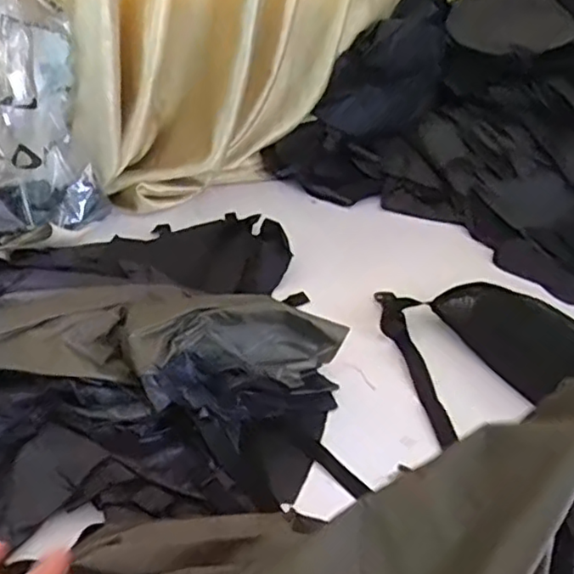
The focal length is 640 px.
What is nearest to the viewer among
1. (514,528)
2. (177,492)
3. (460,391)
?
(514,528)

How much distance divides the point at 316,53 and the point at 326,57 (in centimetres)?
2.4

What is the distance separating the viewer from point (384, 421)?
28.72 inches

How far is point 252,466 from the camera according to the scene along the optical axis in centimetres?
65.2

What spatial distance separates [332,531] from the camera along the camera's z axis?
1.192ft

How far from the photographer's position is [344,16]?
1153 millimetres

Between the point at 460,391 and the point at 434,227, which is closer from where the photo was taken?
the point at 460,391

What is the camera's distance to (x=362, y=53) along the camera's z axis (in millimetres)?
1268

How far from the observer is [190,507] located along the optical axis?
23.67 inches

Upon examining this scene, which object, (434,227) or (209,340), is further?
(434,227)

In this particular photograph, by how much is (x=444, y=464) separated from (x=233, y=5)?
0.858m

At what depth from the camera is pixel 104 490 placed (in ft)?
1.954

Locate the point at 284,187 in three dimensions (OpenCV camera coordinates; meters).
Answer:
(-0.004, -0.188, 1.197)

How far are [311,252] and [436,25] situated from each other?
64.6cm

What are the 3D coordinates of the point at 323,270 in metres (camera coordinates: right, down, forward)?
(0.055, -0.025, 0.962)

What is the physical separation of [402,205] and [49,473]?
0.801m

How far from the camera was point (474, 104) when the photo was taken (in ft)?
4.168

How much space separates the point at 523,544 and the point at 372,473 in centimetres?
36.7

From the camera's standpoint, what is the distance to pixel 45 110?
3.068 ft

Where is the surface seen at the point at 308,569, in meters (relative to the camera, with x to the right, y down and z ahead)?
(0.012, 0.156, 0.361)

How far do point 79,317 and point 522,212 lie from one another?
33.59 inches

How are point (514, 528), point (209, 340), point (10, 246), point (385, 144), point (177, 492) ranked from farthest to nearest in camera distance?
point (385, 144) > point (10, 246) > point (209, 340) > point (177, 492) > point (514, 528)

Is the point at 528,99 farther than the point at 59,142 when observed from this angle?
Yes
